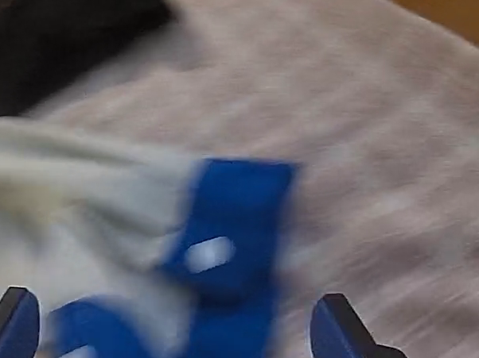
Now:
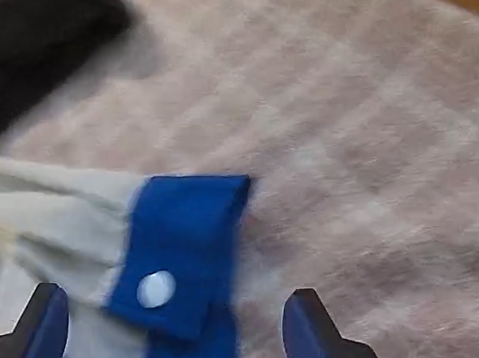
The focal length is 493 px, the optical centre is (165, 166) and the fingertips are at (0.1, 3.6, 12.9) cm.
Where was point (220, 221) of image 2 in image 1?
[268, 200]
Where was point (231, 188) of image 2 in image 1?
[280, 174]
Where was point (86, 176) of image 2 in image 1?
[143, 151]
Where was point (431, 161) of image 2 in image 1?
[443, 168]
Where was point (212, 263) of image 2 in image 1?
[258, 236]
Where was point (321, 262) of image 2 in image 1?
[350, 242]
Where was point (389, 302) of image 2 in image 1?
[405, 277]
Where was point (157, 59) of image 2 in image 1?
[200, 54]
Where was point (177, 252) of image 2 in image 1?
[226, 224]
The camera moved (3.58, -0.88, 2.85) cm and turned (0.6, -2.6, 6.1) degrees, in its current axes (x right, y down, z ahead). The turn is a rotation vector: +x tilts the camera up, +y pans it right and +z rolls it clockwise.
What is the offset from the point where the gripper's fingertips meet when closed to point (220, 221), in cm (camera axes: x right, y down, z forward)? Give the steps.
Match in image 1: (268, 200)
Lens distortion: small
Corrected for the turn = (268, 200) rotated by (-0.6, 2.6, -6.1) degrees = (295, 193)
Disparity in x = 295 - 220 = 75 px
Pixels from centre = 295 - 165 = 130 px
Depth = (focal length * move right - pixels from centre * move ahead) / disparity = (493 * 3.58 - 130 * 2.85) / 75 = (1764.94 - 370.5) / 75 = 1394.44 / 75 = 18.6 cm
Right of the camera = (x - centre x) * depth / focal length = (220 - 165) * 18.6 / 493 = 2.1 cm
Down from the camera = (y - centre y) * depth / focal length = (221 - 166) * 18.6 / 493 = 2.1 cm
Offset = (right, down, depth) - fingertips = (2.1, 2.1, 18.6) - (0.1, 3.6, 12.9) = (2.0, -1.5, 5.7) cm
Between the fingers? no
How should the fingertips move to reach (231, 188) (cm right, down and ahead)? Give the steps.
Match in image 1: (280, 174)
Lens distortion: small
Corrected for the turn = (280, 174) rotated by (-0.6, 2.6, -6.1) degrees = (304, 166)
Disparity in x = 304 - 231 = 73 px
Pixels from centre = 304 - 165 = 139 px
Depth = (focal length * move right - pixels from centre * move ahead) / disparity = (493 * 3.58 - 139 * 2.85) / 73 = (1764.94 - 396.15) / 73 = 1368.79 / 73 = 18.8 cm
Right of the camera = (x - centre x) * depth / focal length = (231 - 165) * 18.8 / 493 = 2.5 cm
Down from the camera = (y - centre y) * depth / focal length = (188 - 166) * 18.8 / 493 = 0.8 cm
Offset = (right, down, depth) - fingertips = (2.5, 0.8, 18.8) - (0.1, 3.6, 12.9) = (2.4, -2.8, 5.9) cm
Between the fingers? no
